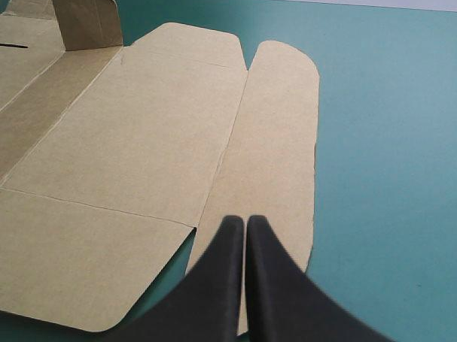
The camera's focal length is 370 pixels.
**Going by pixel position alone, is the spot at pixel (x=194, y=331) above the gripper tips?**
No.

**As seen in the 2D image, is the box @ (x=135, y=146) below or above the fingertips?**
Above.

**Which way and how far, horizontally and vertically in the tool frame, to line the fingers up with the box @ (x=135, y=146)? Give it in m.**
Left by 0.113 meters and down by 0.070 meters.

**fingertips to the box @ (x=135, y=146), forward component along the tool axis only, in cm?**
26.6 centimeters.

